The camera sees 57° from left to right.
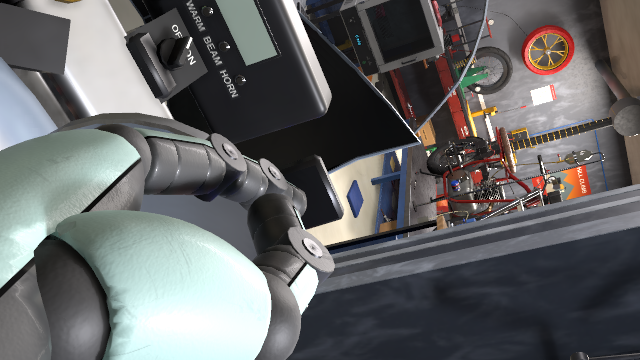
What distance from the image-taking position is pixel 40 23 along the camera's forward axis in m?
0.417

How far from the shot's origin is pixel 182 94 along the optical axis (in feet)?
3.151

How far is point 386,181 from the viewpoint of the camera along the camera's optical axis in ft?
17.781

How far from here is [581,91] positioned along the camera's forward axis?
736.3cm

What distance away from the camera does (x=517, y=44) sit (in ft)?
23.583

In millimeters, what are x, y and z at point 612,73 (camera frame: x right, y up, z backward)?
(3337, 1215, -6722)

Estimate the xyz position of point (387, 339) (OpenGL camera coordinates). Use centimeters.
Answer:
(28.8, -68.1, -251.4)

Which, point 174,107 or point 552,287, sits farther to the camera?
point 552,287

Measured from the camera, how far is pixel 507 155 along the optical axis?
214.83 inches

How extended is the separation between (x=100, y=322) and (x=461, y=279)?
2319 millimetres

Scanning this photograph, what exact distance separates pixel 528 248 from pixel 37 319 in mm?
2261

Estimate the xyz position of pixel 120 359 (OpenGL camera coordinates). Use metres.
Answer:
(-0.026, -0.023, -0.076)

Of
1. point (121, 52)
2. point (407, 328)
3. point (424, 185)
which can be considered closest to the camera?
point (121, 52)

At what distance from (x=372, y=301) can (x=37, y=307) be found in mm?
2412

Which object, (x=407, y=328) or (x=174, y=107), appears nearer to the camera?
(x=174, y=107)

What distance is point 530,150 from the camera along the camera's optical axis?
7.873m

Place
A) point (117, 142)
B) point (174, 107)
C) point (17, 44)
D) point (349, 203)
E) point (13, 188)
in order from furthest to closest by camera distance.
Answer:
point (349, 203) → point (174, 107) → point (17, 44) → point (117, 142) → point (13, 188)

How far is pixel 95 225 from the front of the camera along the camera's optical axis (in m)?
0.079

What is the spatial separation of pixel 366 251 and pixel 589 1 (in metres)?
5.681

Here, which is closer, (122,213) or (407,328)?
(122,213)

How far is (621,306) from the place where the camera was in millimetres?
2240

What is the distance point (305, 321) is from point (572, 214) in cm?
116.5
